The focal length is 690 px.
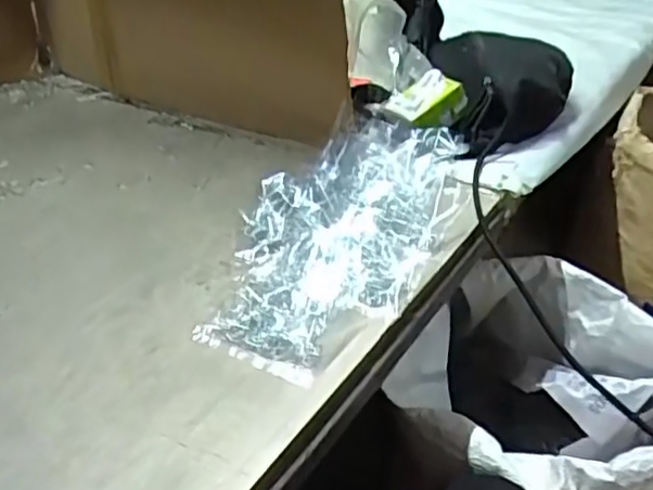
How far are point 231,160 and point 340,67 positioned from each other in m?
0.154

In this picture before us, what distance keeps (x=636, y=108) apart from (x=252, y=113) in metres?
0.539

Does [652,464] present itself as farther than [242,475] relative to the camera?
Yes

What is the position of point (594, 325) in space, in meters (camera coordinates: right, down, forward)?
(0.267, 0.081, 0.683)

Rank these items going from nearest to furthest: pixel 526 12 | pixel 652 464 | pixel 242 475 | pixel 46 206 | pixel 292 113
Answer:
pixel 242 475
pixel 652 464
pixel 46 206
pixel 292 113
pixel 526 12

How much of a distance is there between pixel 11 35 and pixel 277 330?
2.361ft

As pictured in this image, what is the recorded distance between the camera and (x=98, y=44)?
0.891 meters

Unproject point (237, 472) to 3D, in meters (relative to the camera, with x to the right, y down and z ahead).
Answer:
(-0.051, 0.129, 0.388)

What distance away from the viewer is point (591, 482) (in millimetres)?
518

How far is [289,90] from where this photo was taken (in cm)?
72.6

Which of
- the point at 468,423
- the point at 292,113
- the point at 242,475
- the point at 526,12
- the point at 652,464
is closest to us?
the point at 242,475

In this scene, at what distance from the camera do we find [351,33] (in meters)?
0.798

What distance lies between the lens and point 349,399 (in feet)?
1.465

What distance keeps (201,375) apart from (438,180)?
31.3 cm

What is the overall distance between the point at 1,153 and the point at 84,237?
0.243 meters

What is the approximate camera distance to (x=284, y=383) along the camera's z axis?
447mm

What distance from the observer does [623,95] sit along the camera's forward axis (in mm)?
951

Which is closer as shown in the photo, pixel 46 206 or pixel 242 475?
pixel 242 475

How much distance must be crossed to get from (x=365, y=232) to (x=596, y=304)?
0.896ft

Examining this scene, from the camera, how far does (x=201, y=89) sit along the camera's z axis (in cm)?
80.7

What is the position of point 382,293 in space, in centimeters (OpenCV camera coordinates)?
(4.2, 3.6, 51.4)

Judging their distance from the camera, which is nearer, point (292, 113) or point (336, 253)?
point (336, 253)

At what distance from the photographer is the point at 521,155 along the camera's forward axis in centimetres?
70.1
